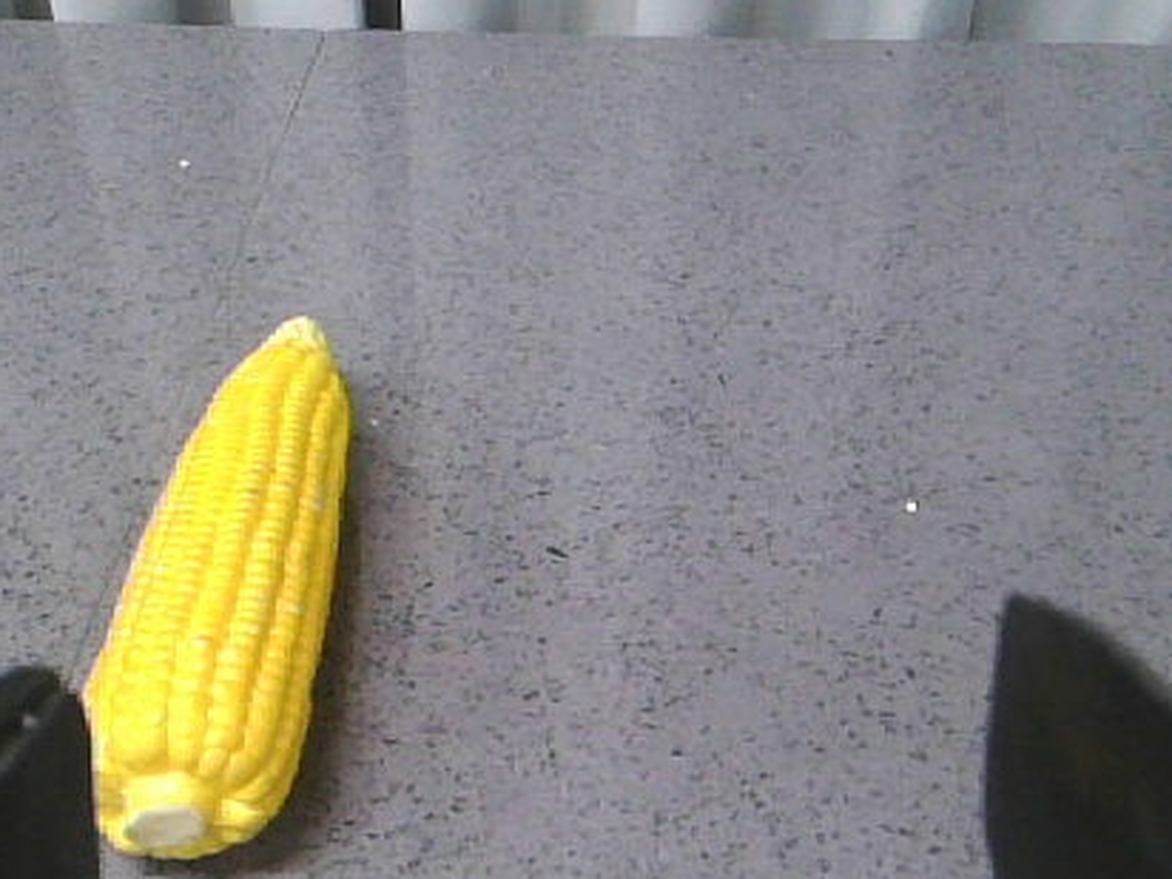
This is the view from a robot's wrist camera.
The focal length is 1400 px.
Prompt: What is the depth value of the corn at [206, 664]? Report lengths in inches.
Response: The depth is 12 in.

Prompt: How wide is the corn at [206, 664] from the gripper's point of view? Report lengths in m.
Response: About 0.05 m across.

